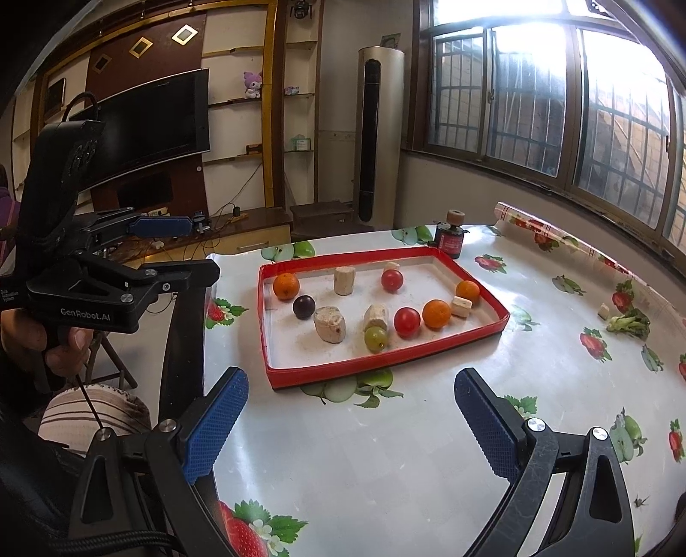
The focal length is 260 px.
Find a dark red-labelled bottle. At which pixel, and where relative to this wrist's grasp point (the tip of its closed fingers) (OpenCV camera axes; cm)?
[449, 240], offset (18.6, -13.9, 33.7)

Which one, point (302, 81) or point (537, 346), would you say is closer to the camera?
point (537, 346)

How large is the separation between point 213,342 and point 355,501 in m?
0.222

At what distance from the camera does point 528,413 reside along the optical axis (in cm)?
20.7

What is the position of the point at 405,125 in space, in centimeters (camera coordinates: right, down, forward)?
(46.1, -141.7, 183.9)

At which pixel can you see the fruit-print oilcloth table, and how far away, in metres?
(536,386), 0.234 metres

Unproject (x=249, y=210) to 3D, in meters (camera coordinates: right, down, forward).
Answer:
(-0.846, -0.714, 2.035)

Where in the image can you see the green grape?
(376,337)

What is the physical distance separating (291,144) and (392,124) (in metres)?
0.810

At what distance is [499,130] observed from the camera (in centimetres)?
133.8

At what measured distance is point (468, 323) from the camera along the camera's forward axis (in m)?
0.323

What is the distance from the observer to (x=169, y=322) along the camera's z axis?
1.385 metres

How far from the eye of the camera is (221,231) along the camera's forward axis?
1.681 meters

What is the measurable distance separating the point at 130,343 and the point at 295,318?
5.186 feet

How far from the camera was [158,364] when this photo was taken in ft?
3.664

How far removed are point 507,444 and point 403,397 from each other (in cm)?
18.0

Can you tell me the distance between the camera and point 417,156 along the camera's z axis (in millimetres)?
1881

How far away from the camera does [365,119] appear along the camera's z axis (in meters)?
1.662

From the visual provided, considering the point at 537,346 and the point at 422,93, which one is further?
the point at 422,93
